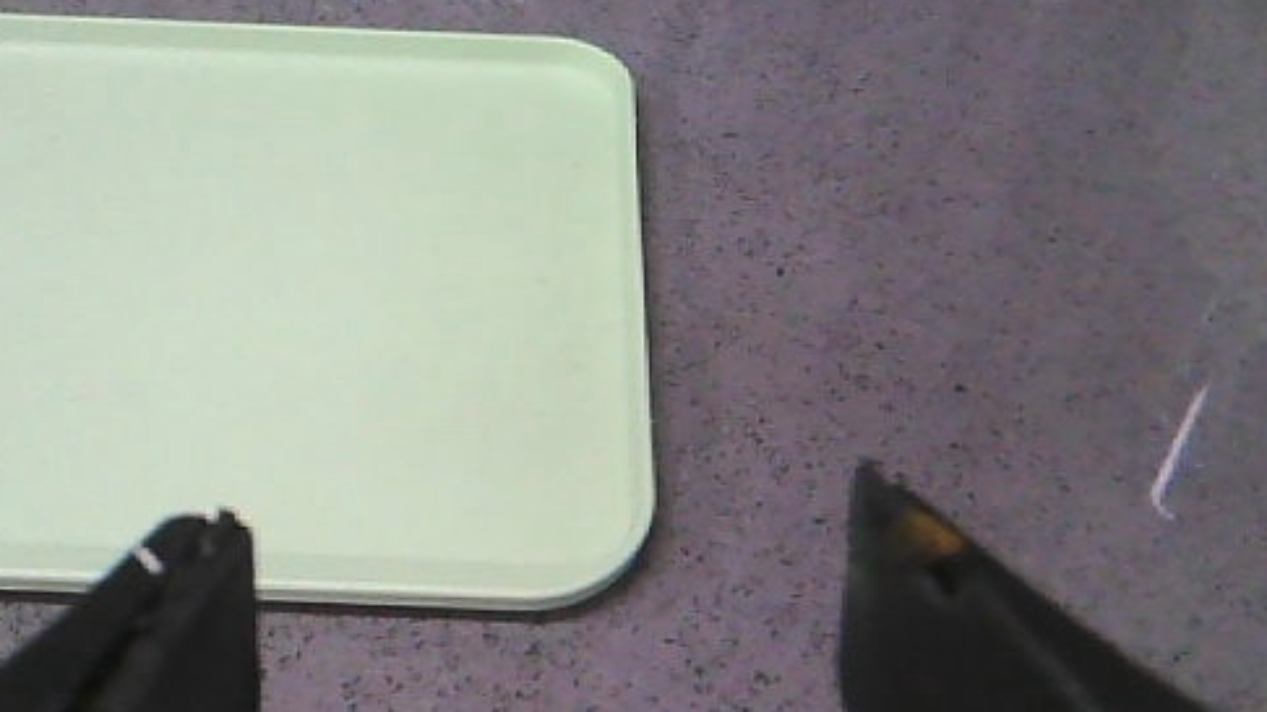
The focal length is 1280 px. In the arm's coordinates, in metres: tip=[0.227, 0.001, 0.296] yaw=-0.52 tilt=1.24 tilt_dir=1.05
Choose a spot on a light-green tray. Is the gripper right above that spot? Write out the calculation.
Light-green tray: pixel (45, 282)
Spot straight below the gripper: below the picture
Offset right in the picture ≈ -0.161 m
Offset up in the picture ≈ 0.244 m
Picture right, in the arm's axes = (cos(yaw), sin(yaw)) = (cos(-0.52), sin(-0.52)) = (0.868, -0.497)
Picture up, in the arm's axes = (-sin(yaw), cos(yaw)) = (0.497, 0.868)
Move = offset right * picture right + offset up * picture up = -0.161 * (0.868, -0.497) + 0.244 * (0.497, 0.868) = (-0.018, 0.292) m
New position = tip + move = (0.227, 0.001) + (-0.018, 0.292) = (0.209, 0.293) m
Distance to move = sqrt((-0.018)^2 + 0.292^2) = 0.293 m
Lined up (within 0.02 m)? 0.293 >= 0.02, so no
